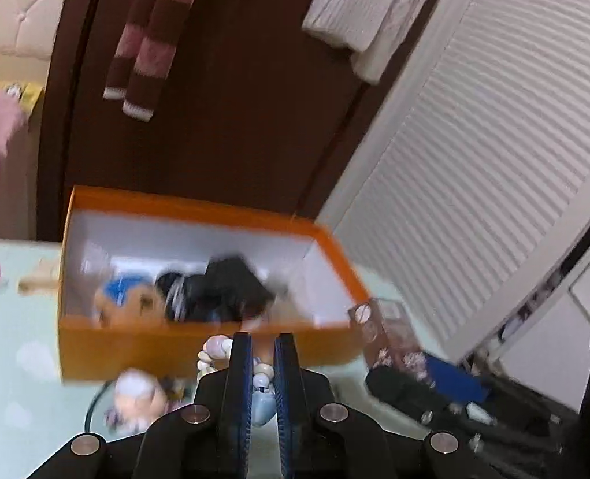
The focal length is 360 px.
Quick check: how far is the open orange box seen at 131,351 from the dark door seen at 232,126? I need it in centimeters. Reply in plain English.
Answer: 73.5 cm
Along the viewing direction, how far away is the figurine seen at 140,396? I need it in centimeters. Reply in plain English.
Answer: It's 17.3 cm away.
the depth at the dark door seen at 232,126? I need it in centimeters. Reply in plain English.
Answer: Roughly 82.7 cm from the viewpoint.
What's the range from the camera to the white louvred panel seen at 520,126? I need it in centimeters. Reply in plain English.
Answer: Roughly 58.6 cm.
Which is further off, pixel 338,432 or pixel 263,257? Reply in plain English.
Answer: Pixel 263,257 is farther.
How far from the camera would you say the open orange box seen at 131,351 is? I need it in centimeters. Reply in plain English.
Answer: Roughly 17.6 cm from the viewpoint.
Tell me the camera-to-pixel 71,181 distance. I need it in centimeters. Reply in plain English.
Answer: It's roughly 76.9 cm from the lens.
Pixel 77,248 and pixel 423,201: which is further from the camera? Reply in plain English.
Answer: Pixel 423,201, by depth.
